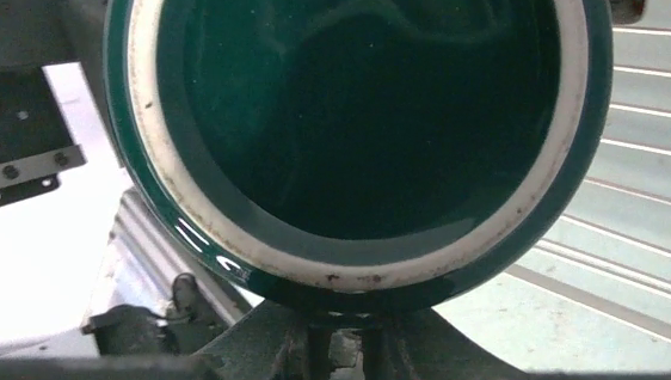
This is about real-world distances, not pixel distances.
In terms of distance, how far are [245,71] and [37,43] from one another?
6.62 inches

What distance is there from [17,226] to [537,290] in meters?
0.691

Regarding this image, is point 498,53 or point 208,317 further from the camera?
point 208,317

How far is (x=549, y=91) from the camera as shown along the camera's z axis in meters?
0.084

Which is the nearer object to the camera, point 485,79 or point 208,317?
point 485,79

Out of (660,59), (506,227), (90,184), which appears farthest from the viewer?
(90,184)

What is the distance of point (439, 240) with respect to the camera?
0.084m

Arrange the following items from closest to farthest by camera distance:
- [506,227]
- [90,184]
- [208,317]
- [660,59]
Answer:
[506,227], [660,59], [208,317], [90,184]

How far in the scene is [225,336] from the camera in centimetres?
8.6

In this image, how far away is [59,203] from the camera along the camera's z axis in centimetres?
75.2

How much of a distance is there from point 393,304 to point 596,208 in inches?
12.40

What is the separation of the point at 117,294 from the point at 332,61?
2.611 feet

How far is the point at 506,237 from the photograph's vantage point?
8.4 centimetres

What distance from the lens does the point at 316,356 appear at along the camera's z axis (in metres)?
0.104

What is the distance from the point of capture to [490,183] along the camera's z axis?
8.7 centimetres

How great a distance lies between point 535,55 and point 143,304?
2.442ft

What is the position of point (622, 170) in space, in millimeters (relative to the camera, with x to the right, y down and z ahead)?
(196, -13, 344)

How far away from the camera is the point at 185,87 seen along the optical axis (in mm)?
87

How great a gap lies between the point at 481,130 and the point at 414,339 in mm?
38

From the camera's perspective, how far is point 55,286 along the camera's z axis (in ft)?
2.651

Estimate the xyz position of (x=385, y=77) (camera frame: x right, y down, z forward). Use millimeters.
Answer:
(9, -20, 94)

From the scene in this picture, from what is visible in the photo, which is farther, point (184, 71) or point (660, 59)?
point (660, 59)

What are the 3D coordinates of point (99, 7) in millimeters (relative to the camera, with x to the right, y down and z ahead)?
(-97, -75, 216)
